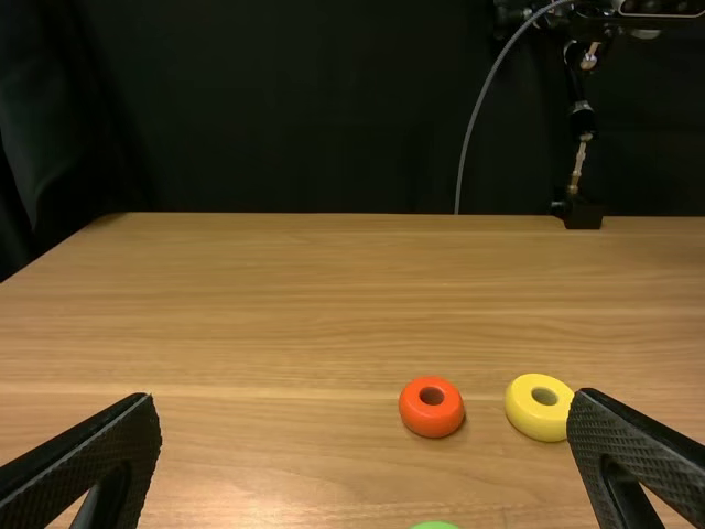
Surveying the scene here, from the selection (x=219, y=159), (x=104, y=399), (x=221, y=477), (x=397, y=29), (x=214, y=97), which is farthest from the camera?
(x=219, y=159)

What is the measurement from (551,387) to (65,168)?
60.4 cm

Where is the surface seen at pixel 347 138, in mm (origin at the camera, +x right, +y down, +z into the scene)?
(-13, -188, 652)

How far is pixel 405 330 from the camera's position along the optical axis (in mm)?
384

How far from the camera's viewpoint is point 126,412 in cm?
7.3

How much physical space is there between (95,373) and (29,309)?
0.482 feet

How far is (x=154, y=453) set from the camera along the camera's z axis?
79 millimetres

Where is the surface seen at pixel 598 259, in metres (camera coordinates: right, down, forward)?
(0.282, -0.003, 0.499)

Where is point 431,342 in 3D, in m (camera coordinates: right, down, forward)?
(0.064, 0.068, 0.368)

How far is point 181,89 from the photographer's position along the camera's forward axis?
0.62 metres

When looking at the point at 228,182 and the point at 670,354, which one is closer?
the point at 670,354

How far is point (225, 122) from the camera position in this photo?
641 millimetres

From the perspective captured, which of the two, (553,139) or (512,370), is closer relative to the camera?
(512,370)

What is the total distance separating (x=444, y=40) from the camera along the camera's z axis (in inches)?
23.19

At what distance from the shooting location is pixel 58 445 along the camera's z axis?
6.5cm

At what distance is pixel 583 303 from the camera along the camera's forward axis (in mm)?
417

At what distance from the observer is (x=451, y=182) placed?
681mm

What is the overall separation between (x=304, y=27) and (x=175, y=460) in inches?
21.53

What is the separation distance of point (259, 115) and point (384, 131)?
7.40 inches

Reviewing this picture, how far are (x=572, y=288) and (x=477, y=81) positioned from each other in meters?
0.34

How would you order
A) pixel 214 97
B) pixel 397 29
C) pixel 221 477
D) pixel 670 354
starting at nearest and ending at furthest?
pixel 221 477
pixel 670 354
pixel 397 29
pixel 214 97

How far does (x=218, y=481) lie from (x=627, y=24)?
0.54 metres

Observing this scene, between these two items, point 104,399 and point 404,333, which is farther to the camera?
point 404,333
